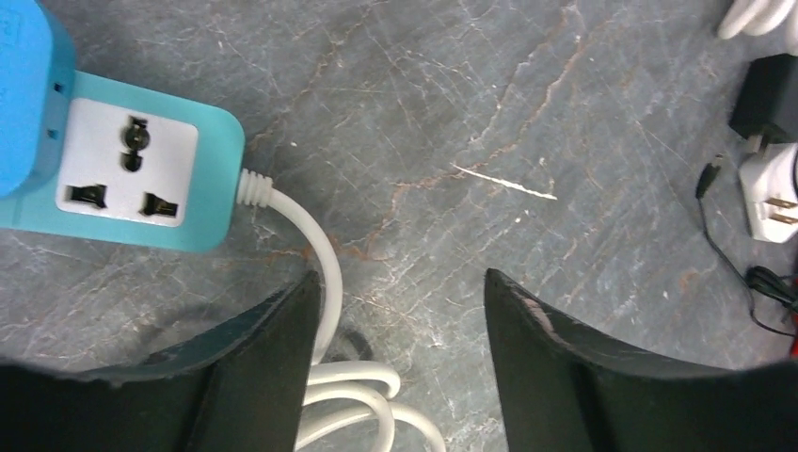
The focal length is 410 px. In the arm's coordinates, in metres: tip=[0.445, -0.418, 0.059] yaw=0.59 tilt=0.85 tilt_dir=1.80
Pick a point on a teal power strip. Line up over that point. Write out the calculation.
Teal power strip: pixel (31, 212)
Spot straight below the gripper: (366, 258)
Error right in the image ~ -0.109 m
Error up in the image ~ 0.027 m
Image right, in the arm's axes = (cos(yaw), sin(yaw)) = (cos(0.59), sin(0.59)) = (0.831, 0.556)
Image up, in the arm's axes = (-sin(yaw), cos(yaw)) = (-0.556, 0.831)
Move = error right * image right + error up * image up = -0.109 * (0.831, 0.556) + 0.027 * (-0.556, 0.831) = (-0.106, -0.038) m
Target = tip + move = (0.445, -0.418) + (-0.106, -0.038) = (0.339, -0.456) m
Length of the move = sqrt((-0.106)**2 + (-0.038)**2) = 0.113 m
Lined up before the move (within 0.02 m)? 0.113 >= 0.02, so no
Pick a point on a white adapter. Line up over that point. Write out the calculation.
White adapter: pixel (769, 174)
Spot straight below the gripper: (366, 258)
Error right in the image ~ 0.282 m
Error up in the image ~ 0.039 m
Image right, in the arm's axes = (cos(yaw), sin(yaw)) = (cos(0.59), sin(0.59)) = (0.831, 0.556)
Image up, in the arm's axes = (-sin(yaw), cos(yaw)) = (-0.556, 0.831)
Move = error right * image right + error up * image up = 0.282 * (0.831, 0.556) + 0.039 * (-0.556, 0.831) = (0.213, 0.189) m
Target = tip + move = (0.445, -0.418) + (0.213, 0.189) = (0.658, -0.229) m
Length of the move = sqrt(0.213**2 + 0.189**2) = 0.285 m
Lined up before the move (within 0.02 m)? 0.285 >= 0.02, so no
